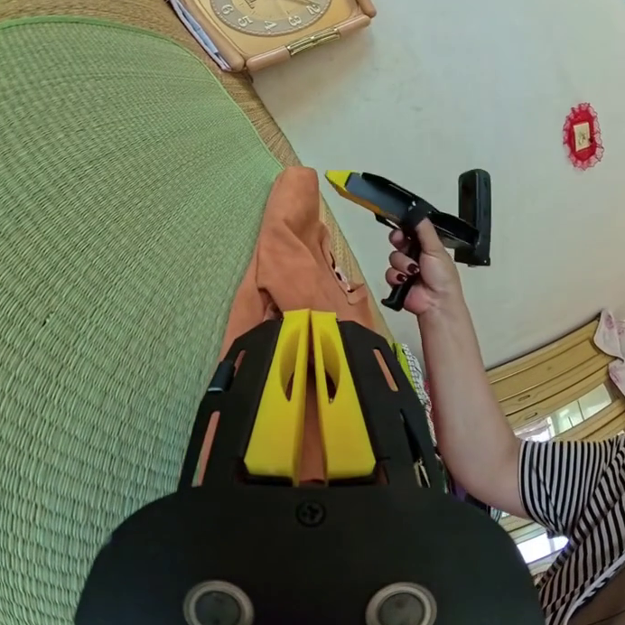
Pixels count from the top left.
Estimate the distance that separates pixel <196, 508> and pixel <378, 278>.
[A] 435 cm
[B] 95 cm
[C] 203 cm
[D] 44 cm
B

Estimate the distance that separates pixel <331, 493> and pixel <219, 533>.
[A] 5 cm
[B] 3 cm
B

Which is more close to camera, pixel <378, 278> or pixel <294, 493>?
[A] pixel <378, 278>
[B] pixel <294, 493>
B

